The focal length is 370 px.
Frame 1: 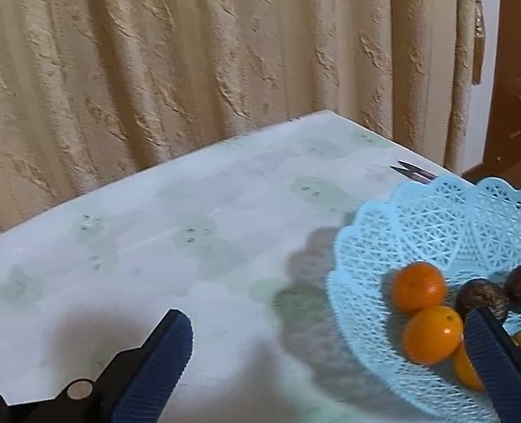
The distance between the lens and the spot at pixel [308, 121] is 53.7 cm.
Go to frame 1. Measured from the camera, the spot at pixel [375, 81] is 79.1 cm away.
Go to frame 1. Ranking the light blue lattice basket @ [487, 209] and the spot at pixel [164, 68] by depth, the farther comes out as the spot at pixel [164, 68].
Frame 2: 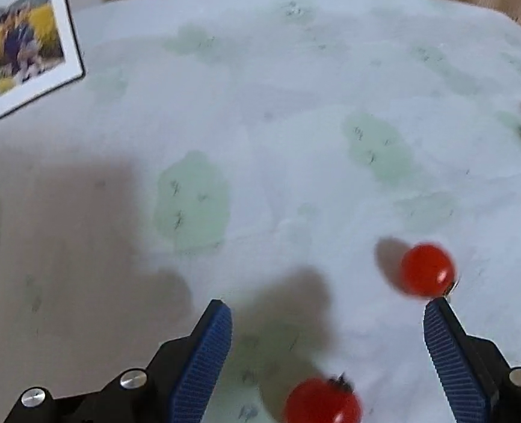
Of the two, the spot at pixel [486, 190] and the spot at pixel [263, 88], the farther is the spot at pixel [263, 88].
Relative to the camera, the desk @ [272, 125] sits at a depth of 24.3 cm.
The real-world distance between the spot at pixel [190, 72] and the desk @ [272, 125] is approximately 9.4 cm.
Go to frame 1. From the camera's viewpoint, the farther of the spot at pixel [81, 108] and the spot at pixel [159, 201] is the spot at pixel [81, 108].
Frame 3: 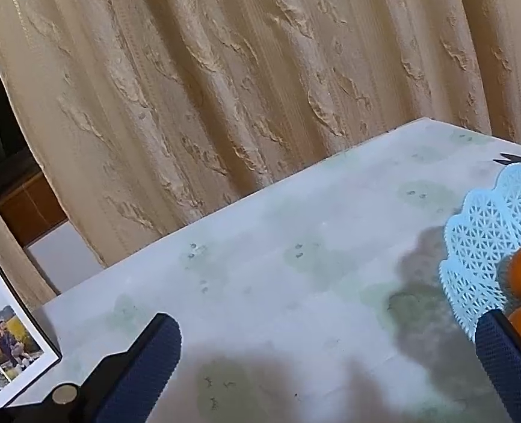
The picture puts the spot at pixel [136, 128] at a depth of 56.9 cm.
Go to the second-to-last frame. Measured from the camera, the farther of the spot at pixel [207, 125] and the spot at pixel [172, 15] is the spot at pixel [172, 15].
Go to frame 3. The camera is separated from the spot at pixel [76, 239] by 74.3 cm.
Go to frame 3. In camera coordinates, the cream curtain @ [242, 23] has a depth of 63.5 cm.
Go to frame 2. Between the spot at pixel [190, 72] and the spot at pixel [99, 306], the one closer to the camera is the spot at pixel [99, 306].
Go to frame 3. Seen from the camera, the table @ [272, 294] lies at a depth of 32.8 cm.
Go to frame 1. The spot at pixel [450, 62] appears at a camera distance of 79.7 cm.
